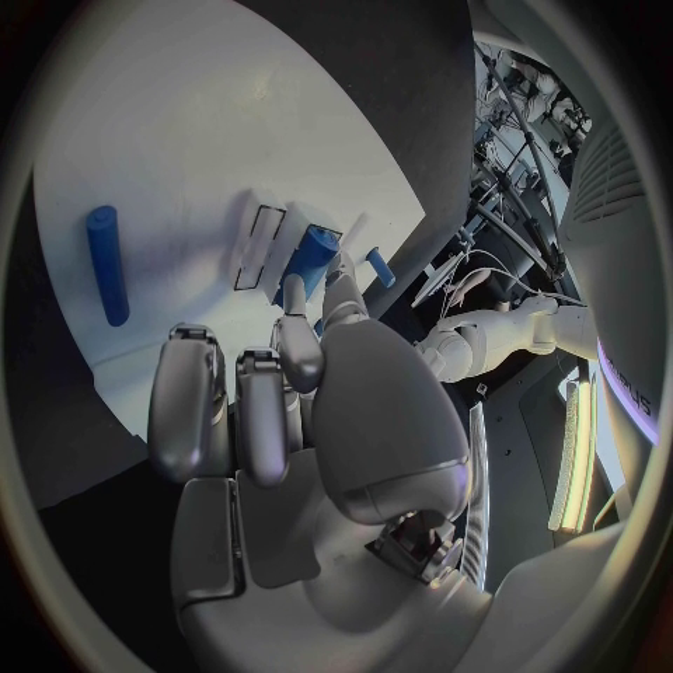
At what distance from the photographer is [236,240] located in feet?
0.344

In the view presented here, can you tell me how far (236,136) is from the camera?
6.1cm

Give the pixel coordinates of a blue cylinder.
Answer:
[105,265]

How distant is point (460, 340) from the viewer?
0.310 metres

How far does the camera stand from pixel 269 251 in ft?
0.383

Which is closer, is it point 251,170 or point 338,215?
point 251,170

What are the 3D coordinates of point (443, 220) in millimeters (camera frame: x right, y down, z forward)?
(261, -214, 363)

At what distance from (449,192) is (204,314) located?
392 millimetres

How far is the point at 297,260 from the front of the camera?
0.127 meters

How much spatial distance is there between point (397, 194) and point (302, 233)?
0.133m

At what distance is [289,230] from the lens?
0.366ft

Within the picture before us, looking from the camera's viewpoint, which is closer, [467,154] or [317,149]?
[317,149]

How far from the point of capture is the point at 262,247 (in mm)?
111

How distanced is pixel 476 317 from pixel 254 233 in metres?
0.424

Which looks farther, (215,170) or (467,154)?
(467,154)

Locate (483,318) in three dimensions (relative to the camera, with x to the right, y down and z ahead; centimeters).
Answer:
(32.3, -2.8, 32.5)

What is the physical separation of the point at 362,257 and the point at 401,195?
0.257ft

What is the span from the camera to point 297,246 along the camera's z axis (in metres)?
0.122
